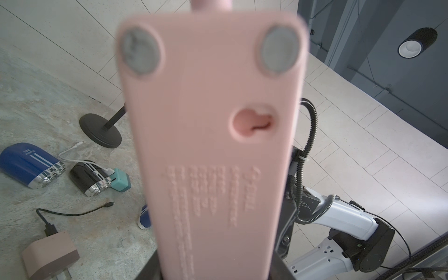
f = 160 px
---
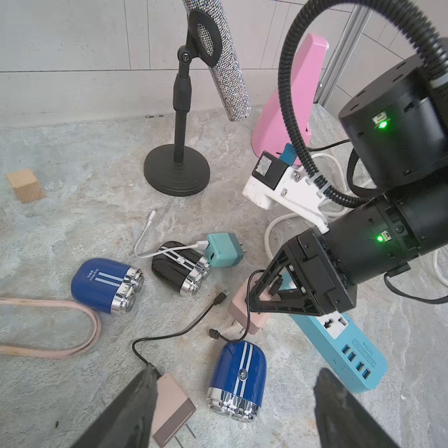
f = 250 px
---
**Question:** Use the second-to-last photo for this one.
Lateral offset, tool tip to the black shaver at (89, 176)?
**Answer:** left 10.1 inches

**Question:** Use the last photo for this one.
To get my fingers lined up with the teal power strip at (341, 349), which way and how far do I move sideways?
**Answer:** right 5.1 inches

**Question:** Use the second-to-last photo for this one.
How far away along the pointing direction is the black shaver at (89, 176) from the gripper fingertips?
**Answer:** 7.6 inches

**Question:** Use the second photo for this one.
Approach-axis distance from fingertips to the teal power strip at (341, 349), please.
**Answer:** 6.1 inches

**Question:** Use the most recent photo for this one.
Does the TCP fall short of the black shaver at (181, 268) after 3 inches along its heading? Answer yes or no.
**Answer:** yes

